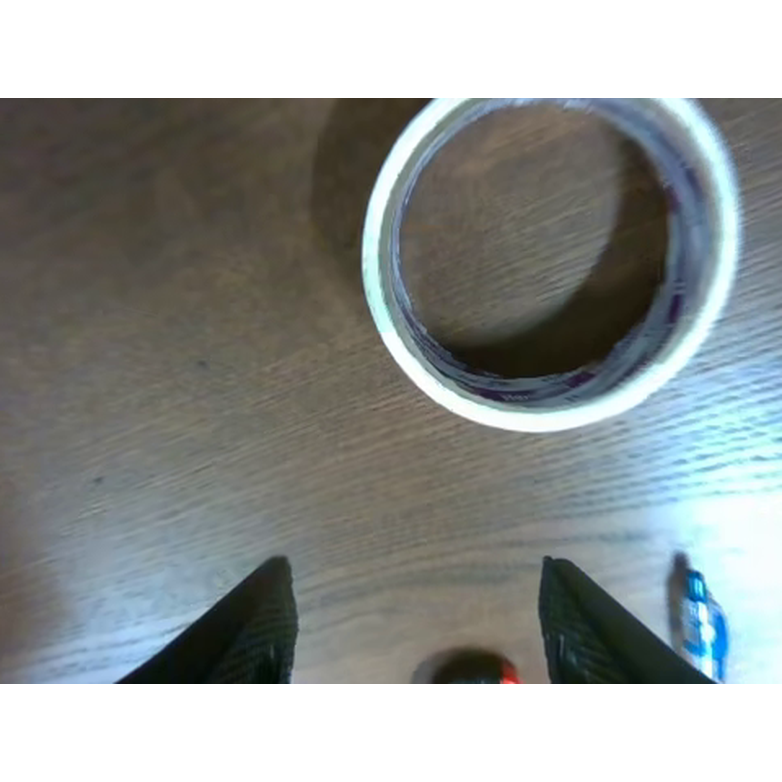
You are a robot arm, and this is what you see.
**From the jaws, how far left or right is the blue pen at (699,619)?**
The left/right displacement of the blue pen at (699,619) relative to the tool tip is 0.100 m to the right.

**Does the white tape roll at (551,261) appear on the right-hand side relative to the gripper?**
Yep.

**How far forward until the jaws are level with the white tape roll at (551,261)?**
The axial distance from the jaws to the white tape roll at (551,261) is 0.082 m.

